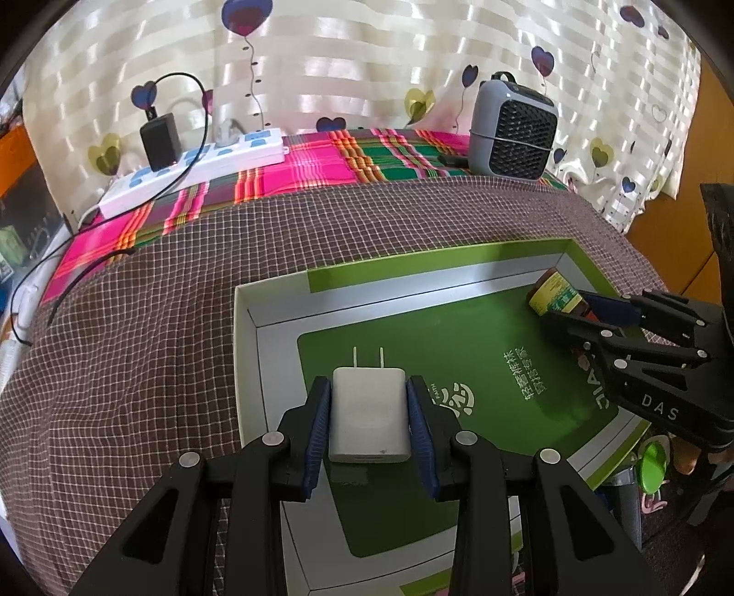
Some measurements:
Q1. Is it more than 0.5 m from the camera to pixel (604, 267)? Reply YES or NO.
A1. NO

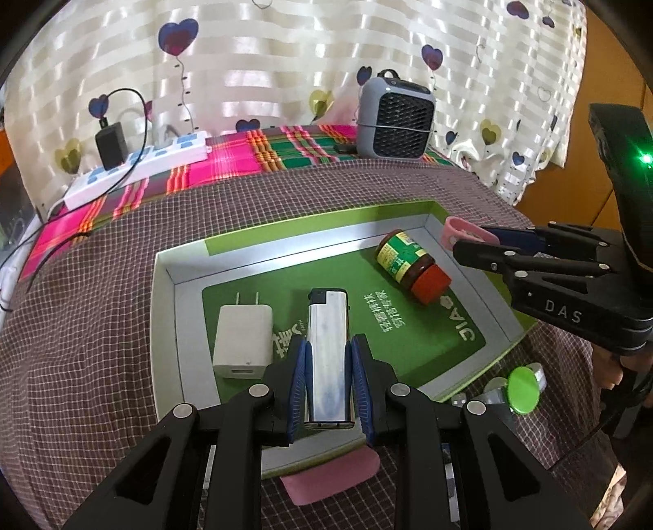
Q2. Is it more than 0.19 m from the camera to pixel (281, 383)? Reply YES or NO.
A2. NO

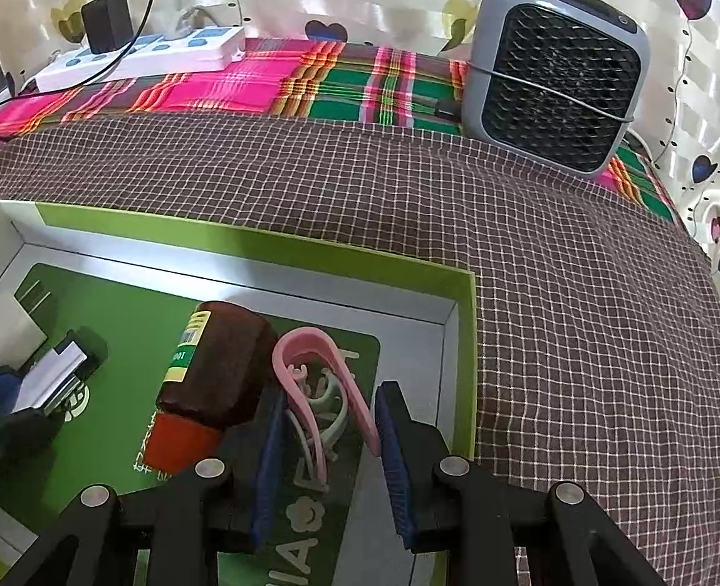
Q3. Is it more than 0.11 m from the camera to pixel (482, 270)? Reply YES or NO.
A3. YES

